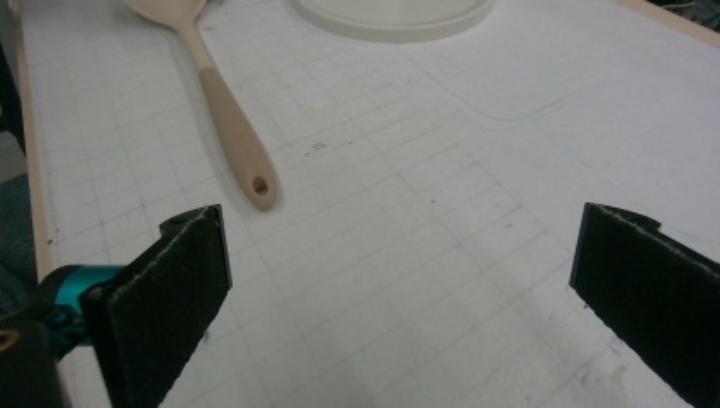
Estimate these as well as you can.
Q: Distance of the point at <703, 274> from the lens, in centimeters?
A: Looks like 6.2 cm.
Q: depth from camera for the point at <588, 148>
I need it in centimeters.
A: About 24.3 cm from the camera.
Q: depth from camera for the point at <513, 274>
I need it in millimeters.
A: I'd estimate 190 mm.
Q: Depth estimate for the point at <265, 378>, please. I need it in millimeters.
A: 160 mm.
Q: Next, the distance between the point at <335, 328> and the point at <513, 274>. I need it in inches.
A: It's about 3.8 in.
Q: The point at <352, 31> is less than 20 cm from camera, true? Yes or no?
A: no
